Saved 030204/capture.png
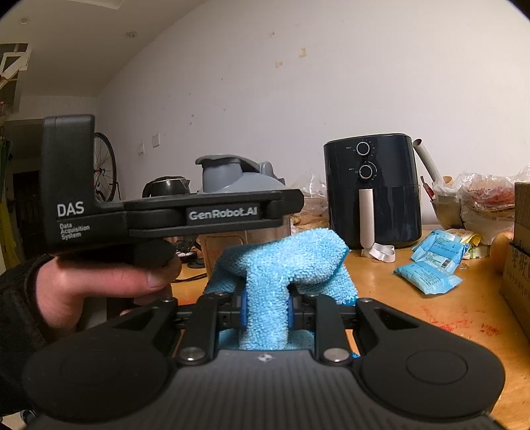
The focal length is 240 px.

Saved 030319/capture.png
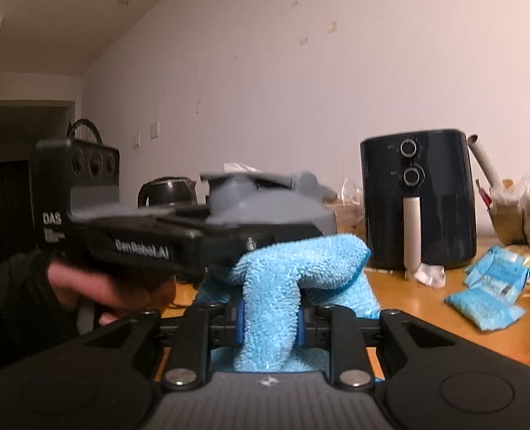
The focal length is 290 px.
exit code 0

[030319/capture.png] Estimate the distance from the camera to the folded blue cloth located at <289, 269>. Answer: 11.0 cm.
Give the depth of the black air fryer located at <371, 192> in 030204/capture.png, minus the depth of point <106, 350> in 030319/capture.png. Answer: 45.0 cm.
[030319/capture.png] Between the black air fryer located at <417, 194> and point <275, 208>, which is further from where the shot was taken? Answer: The black air fryer located at <417, 194>.
